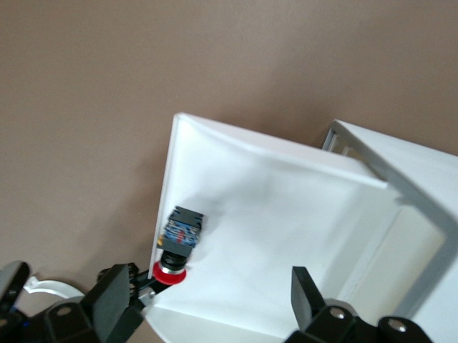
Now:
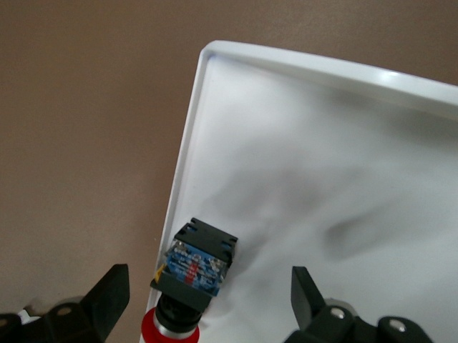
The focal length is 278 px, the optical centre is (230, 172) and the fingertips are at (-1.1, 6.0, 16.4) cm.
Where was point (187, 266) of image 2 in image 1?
[177, 233]
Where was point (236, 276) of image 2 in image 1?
[206, 235]
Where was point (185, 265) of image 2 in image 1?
[176, 233]
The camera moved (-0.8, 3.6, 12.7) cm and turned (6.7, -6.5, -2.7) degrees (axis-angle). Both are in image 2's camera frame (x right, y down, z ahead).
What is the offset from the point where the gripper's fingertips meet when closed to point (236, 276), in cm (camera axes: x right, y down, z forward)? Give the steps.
In image 1: (206, 235)
Lens distortion: small, but the parallax is too slight for a reliable depth
Depth by eye ≈ 21.3 cm
Right of the camera = (x - centre x) * depth / focal length = (236 - 230) * 21.3 / 278 = 0.5 cm
Down from the camera = (y - centre y) * depth / focal length = (276 - 172) * 21.3 / 278 = 8.0 cm
From the fingertips = (right, down, depth) - fingertips = (0.5, 8.0, 21.3) - (-1.1, 6.0, 16.4) = (1.6, 2.0, 4.9) cm
If I closed now, would that point be between the fingertips? no
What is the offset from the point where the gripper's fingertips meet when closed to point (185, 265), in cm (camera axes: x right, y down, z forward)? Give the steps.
In image 1: (176, 233)
Lens distortion: small, but the parallax is too slight for a reliable depth
Depth by eye ≈ 15.7 cm
Right of the camera = (x - centre x) * depth / focal length = (185 - 230) * 15.7 / 278 = -2.5 cm
Down from the camera = (y - centre y) * depth / focal length = (265 - 172) * 15.7 / 278 = 5.3 cm
From the fingertips = (right, down, depth) - fingertips = (-2.5, 5.3, 15.7) - (-1.1, 6.0, 16.4) = (-1.4, -0.7, -0.7) cm
If I closed now, would that point be between the fingertips? yes
